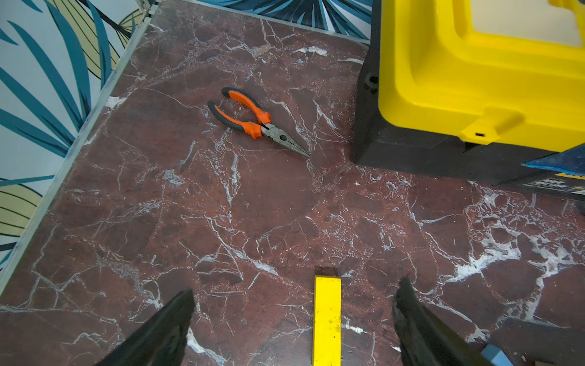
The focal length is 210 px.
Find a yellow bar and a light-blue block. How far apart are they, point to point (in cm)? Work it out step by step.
Yellow bar: at (327, 285), depth ≈ 24.0 cm
Light-blue block: at (492, 352), depth ≈ 23.0 cm
Gap in the image plane ≈ 19.6 cm
Depth gap = 24.0 - 23.0 = 1.0 cm
Straight-line distance = √(gap in the image plane² + depth gap²) = √(19.6² + 1.0²) = 19.6 cm
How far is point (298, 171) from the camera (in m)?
0.290
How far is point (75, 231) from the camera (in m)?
0.262
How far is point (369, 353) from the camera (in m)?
0.236
